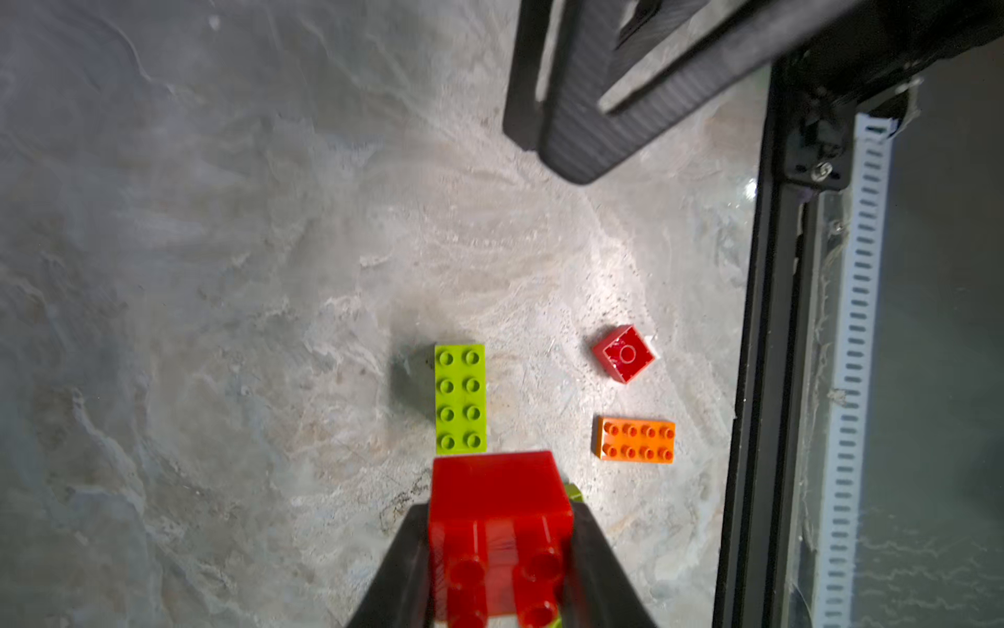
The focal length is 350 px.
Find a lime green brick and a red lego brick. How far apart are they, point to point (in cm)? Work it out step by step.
Lime green brick: at (461, 408), depth ~ 22.2 cm
Red lego brick: at (622, 351), depth ~ 28.2 cm
Offset in the image plane ~ 12.6 cm
Depth offset = 28.2 - 22.2 = 6.0 cm
Distance = sqrt(offset in the image plane**2 + depth offset**2) = sqrt(12.6**2 + 6.0**2) = 14.0 cm
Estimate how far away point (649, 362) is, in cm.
27.5
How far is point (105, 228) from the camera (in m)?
0.246
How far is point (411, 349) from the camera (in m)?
0.274
